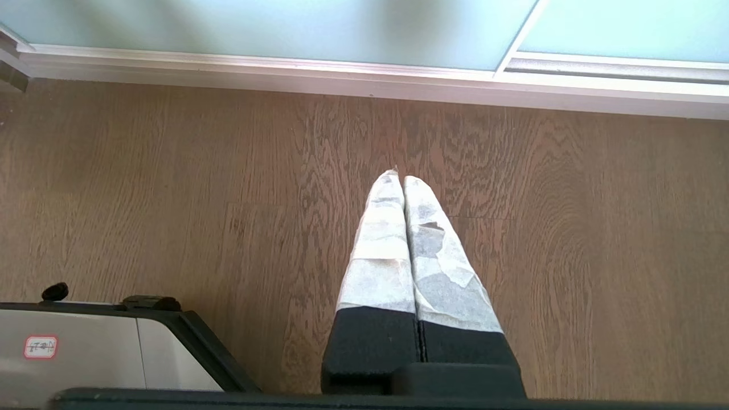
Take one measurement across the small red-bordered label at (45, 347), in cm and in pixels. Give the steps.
True size ≈ 3.3 cm
Edges: (24, 347), (57, 347)
Size in pixels = 57 − 24 = 33 px
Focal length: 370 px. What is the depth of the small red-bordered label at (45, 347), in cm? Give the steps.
Depth = focal length × true size ÷ size in pixels = 370 × 3.3 ÷ 33 = 37.0 cm
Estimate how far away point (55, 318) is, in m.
0.382
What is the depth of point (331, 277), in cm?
65.6
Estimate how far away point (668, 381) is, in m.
0.620
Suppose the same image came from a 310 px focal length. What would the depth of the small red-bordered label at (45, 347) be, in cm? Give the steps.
Depth = focal length × true size ÷ size in pixels = 310 × 3.3 ÷ 33 = 31.0 cm
